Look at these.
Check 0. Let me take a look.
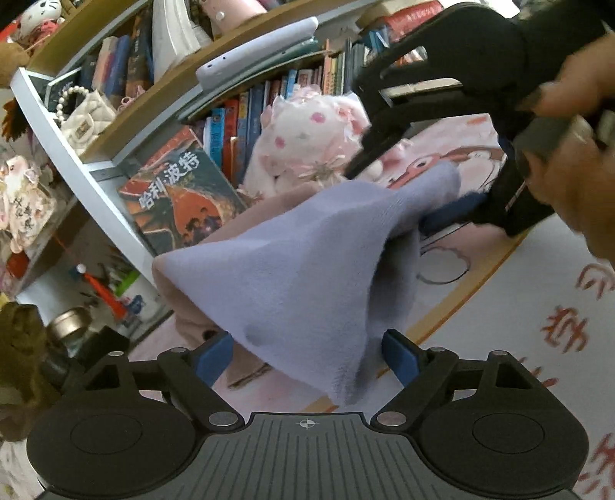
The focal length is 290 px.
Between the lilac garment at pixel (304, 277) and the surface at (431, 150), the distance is 12.1 inches.
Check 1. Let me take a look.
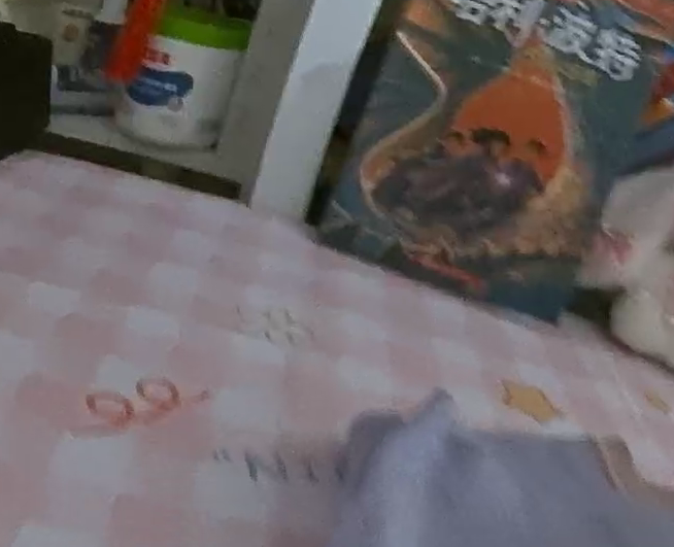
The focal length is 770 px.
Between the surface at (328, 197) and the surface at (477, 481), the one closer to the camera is the surface at (477, 481).
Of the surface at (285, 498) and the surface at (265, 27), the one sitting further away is the surface at (265, 27).
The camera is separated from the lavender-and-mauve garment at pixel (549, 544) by 9.8 inches.
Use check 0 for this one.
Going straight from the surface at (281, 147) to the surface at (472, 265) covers 11.7 inches.
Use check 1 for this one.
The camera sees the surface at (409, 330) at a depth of 16.6 inches.
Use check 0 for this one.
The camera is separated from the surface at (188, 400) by 2.6 inches.
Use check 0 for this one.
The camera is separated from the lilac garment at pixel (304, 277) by 6.5 inches.
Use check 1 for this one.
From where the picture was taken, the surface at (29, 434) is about 10.2 inches away.
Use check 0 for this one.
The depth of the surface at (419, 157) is 14.2 inches.
